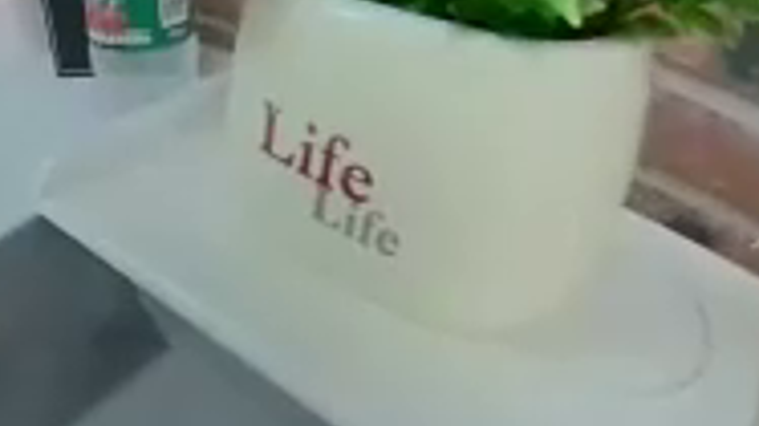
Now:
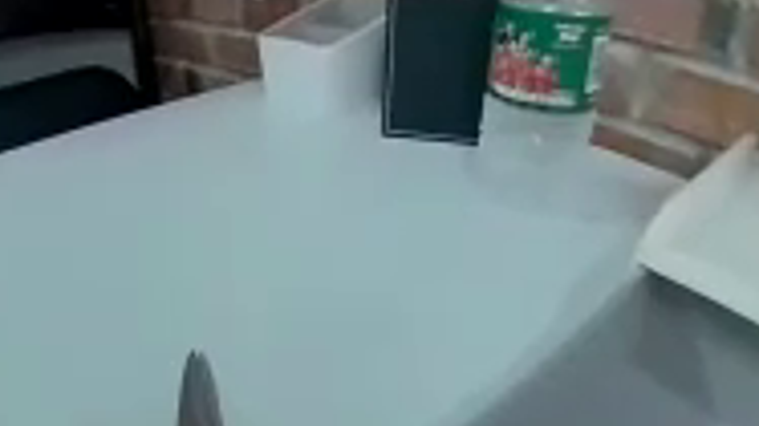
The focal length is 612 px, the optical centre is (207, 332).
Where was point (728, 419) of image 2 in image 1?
[173, 341]
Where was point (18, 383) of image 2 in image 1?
out of view
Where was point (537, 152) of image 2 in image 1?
[132, 88]
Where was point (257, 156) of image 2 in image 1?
out of view
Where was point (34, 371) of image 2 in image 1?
out of view
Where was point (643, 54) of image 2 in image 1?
out of view
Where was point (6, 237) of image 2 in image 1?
out of view
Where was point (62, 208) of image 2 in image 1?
out of view
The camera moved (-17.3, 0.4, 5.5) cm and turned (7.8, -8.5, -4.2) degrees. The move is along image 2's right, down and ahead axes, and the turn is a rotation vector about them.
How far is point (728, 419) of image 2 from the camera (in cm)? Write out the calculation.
In image 1: (173, 341)
Lens distortion: too large to triangulate
Depth ~ 18.7 cm
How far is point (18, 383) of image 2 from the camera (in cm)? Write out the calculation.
In image 1: out of view, so can't triangulate
Depth ~ 26.4 cm
